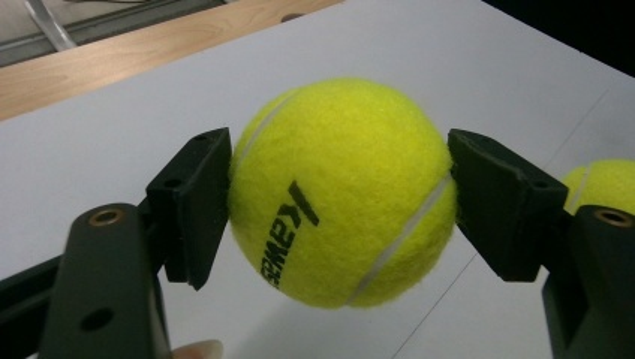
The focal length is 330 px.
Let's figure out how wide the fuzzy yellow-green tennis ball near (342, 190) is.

I'd say 5.2 cm.

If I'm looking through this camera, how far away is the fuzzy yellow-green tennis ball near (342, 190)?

Depth: 6.1 cm.

